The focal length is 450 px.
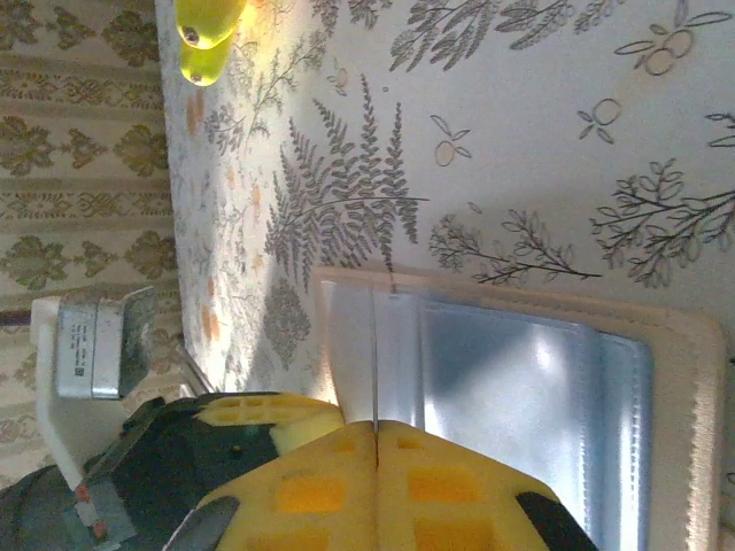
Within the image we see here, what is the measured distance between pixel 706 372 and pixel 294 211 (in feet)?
0.65

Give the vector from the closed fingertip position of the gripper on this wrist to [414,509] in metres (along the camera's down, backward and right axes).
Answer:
(-0.003, 0.032, 0.005)

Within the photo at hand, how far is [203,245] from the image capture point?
434mm

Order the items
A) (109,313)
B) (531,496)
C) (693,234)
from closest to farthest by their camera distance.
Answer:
(531,496)
(693,234)
(109,313)

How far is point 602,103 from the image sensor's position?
0.319 ft

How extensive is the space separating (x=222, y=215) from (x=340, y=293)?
0.20 metres

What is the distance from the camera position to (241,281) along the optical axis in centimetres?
34.2

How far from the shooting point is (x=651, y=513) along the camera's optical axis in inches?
3.85

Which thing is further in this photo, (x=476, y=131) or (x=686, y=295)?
(x=476, y=131)

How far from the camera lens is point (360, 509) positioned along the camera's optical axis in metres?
0.06

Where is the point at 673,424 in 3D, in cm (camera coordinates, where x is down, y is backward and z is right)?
(3.1, -9.2, 6.3)

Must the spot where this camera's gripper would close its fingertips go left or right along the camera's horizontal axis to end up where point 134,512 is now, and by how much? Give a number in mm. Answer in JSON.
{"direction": "left", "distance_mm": 83}

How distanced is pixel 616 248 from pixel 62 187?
0.65 meters

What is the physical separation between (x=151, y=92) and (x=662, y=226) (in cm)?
66.3

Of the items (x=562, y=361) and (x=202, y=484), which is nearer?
(x=562, y=361)

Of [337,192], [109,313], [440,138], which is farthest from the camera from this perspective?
[337,192]

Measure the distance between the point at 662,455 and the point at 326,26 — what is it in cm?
19.5

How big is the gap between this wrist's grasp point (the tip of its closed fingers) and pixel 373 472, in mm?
23

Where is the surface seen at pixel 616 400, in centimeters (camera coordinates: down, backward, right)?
(2.8, -10.0, 5.5)

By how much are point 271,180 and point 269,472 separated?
0.721ft

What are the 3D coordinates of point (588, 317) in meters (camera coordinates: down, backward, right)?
(0.010, -0.105, 0.051)

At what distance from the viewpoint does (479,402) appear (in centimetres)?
13.5

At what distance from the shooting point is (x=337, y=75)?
19.1 centimetres

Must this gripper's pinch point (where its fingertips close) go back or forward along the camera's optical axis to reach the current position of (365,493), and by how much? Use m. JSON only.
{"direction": "back", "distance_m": 0.028}

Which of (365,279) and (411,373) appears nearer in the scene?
(411,373)

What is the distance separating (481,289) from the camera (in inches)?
5.25

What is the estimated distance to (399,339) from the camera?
17.0 cm
